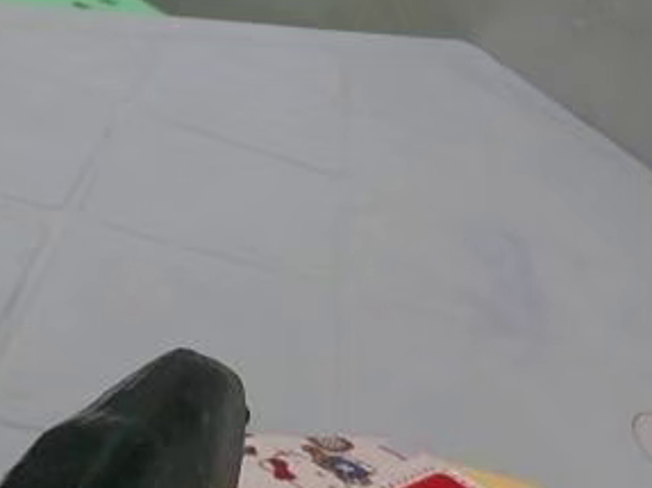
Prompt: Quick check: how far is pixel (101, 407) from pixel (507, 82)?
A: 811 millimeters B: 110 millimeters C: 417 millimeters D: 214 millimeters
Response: A

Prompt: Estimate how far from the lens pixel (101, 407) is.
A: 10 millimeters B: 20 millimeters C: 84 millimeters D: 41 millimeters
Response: C

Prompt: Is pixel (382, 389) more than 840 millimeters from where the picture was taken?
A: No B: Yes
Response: A

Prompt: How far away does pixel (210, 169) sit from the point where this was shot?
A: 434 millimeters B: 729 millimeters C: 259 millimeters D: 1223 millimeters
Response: A

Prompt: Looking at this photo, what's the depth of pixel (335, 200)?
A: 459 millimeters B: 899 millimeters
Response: A

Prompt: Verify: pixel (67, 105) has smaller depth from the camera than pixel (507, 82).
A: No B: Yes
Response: B

